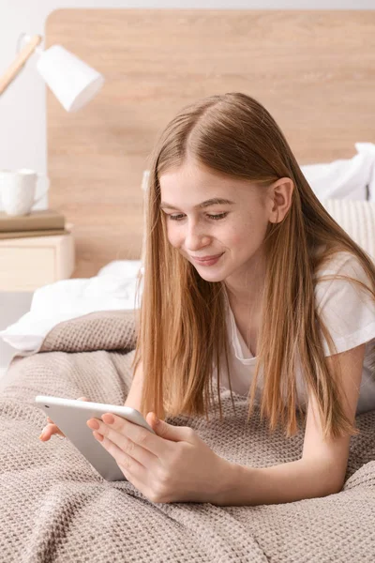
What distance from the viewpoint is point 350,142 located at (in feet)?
8.48

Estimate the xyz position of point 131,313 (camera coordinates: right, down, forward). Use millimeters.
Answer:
(-124, 72, 1705)

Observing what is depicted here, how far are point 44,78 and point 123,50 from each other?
313 mm

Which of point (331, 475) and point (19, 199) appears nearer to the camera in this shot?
point (331, 475)

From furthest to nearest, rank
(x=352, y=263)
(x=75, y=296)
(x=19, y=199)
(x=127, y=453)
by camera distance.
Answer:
(x=19, y=199), (x=75, y=296), (x=352, y=263), (x=127, y=453)

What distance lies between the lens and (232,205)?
40.9 inches

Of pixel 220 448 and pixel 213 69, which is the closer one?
pixel 220 448

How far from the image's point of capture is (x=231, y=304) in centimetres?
125

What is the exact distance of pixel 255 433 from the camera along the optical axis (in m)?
1.19

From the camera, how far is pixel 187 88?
2.57 m

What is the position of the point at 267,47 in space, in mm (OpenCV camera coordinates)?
(266, -775, 2539)

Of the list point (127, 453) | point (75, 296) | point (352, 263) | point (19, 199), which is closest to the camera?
point (127, 453)

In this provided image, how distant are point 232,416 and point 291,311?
247 millimetres

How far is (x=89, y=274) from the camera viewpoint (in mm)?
2666

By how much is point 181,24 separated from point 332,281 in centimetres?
169

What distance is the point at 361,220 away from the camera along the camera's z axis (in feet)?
6.20

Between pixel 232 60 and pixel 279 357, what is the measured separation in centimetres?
166

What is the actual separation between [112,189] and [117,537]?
6.24ft

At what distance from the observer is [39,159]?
270cm

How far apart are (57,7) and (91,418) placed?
2087 mm

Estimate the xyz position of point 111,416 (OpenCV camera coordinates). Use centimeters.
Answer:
(-8, 15, 84)

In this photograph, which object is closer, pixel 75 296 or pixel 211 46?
pixel 75 296

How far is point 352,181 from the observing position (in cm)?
222
